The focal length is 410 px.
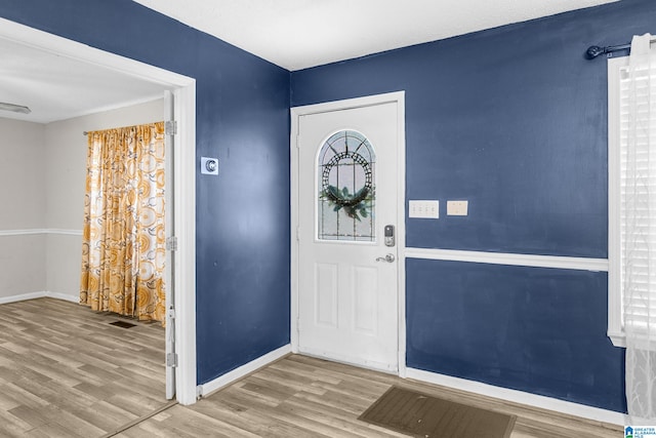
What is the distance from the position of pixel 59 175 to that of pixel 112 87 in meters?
2.36

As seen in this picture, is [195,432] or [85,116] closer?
[195,432]

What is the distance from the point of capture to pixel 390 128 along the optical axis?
10.6ft

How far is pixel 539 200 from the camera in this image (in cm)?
272

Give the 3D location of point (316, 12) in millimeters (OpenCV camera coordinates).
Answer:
(-74, -1300, 2602)

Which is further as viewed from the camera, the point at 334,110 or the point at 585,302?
the point at 334,110

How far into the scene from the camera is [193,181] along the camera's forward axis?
110 inches

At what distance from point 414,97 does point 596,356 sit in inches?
83.8

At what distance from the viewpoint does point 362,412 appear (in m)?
2.64

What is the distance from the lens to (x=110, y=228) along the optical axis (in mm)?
5074

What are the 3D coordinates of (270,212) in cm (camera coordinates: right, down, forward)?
(-49, -5, 352)

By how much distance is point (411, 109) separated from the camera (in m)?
3.16

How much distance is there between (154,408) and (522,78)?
3.29 m

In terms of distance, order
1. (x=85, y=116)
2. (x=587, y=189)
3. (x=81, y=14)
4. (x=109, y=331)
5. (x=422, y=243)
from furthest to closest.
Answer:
(x=85, y=116) > (x=109, y=331) > (x=422, y=243) > (x=587, y=189) > (x=81, y=14)

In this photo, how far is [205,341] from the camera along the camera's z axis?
2936mm

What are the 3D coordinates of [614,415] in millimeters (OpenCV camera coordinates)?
(1747, 1200, 2514)

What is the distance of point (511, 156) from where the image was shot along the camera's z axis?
281 centimetres

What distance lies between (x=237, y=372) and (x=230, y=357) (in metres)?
0.15

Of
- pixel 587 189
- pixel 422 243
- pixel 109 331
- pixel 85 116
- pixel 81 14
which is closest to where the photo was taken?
pixel 81 14

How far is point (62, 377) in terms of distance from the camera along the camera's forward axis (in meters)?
3.18

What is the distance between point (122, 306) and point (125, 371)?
71.5 inches

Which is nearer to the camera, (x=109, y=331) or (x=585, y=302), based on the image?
(x=585, y=302)

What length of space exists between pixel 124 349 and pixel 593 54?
4356mm
